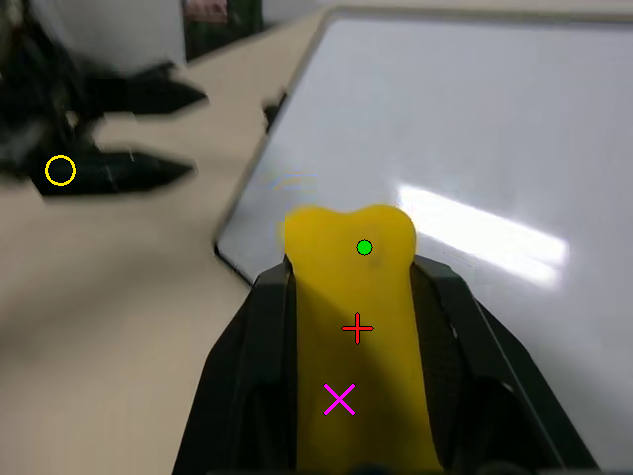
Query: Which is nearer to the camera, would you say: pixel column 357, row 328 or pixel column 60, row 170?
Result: pixel column 357, row 328
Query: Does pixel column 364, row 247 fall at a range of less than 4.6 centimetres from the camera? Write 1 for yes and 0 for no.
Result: 0
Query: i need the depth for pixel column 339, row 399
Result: about 8.0 centimetres
